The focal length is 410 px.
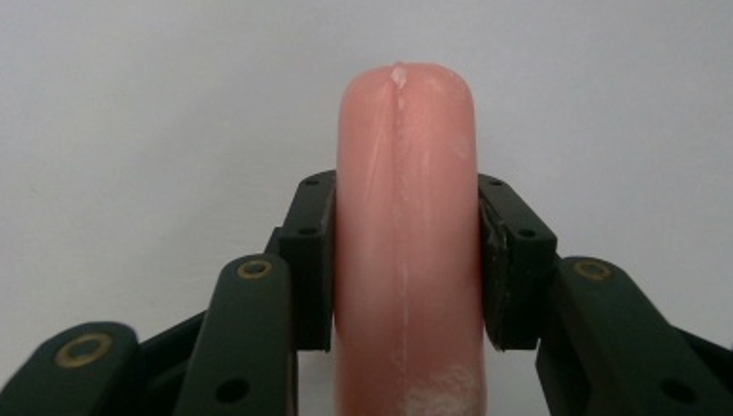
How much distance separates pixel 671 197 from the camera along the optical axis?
0.474ft

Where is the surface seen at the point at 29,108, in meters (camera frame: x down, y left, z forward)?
(-0.035, 0.118, 0.146)

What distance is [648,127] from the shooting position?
0.150m

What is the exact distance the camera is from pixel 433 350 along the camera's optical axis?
0.067 meters

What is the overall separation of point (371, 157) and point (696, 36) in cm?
16.3

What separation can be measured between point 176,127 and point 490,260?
4.69 inches

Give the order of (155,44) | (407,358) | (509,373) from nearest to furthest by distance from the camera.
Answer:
(407,358), (509,373), (155,44)

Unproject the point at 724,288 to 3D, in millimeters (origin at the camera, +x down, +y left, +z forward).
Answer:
(28, -124, 138)

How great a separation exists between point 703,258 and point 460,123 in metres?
0.123

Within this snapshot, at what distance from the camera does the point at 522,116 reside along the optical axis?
0.150 metres

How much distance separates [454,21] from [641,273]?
0.113 m

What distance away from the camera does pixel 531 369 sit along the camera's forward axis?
0.433ft

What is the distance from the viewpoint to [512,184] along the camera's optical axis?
144 millimetres

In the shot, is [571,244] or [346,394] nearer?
[346,394]

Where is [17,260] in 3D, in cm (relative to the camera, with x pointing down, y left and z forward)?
(1.7, 11.4, 13.5)

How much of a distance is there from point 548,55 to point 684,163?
0.209ft

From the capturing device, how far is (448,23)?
0.156 m

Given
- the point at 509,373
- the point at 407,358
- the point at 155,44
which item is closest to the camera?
the point at 407,358

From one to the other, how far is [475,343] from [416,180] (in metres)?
0.031

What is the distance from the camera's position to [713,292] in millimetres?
138

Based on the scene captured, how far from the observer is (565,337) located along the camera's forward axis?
6.8 cm

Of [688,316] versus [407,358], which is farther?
[688,316]

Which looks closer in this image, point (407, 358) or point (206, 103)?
point (407, 358)
